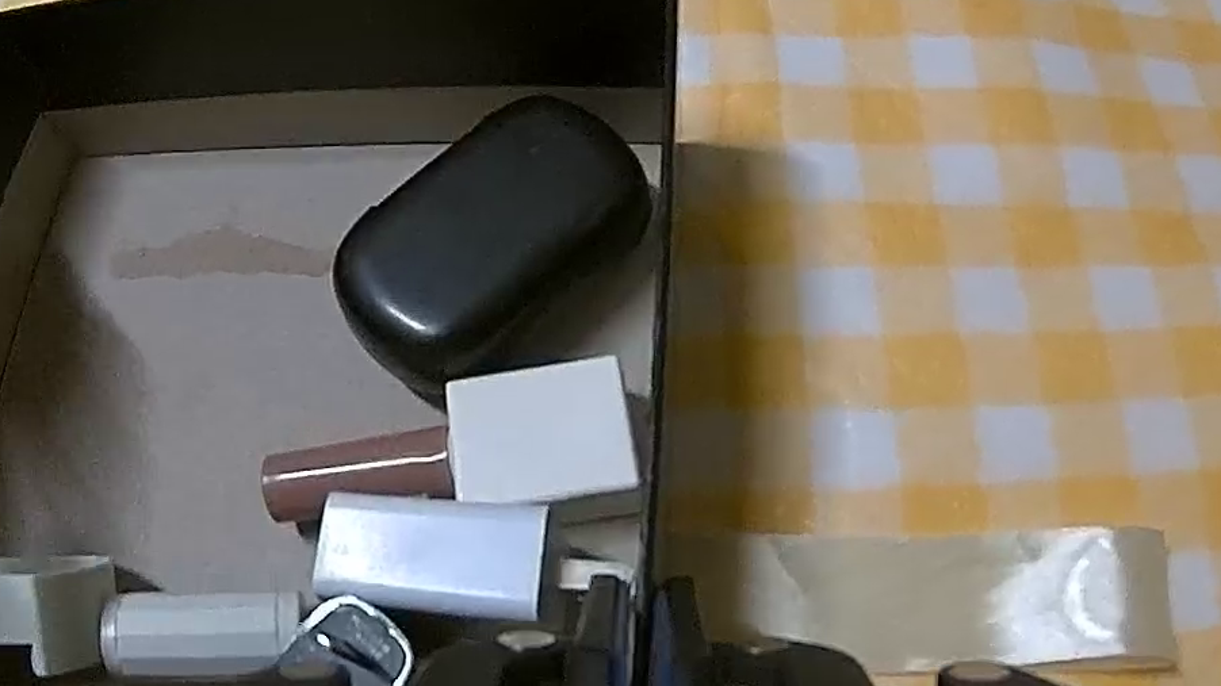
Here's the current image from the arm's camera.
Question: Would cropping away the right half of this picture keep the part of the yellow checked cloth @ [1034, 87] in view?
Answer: no

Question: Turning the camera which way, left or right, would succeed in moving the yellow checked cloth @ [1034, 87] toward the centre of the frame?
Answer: right

